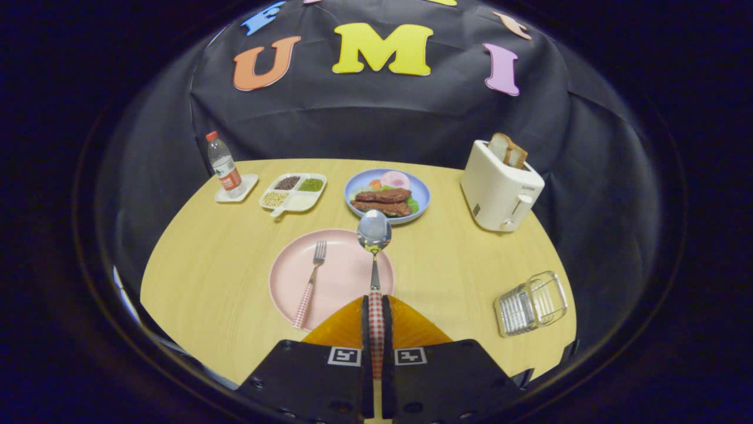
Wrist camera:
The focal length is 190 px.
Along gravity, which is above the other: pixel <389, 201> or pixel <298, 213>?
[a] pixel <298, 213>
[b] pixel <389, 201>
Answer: b
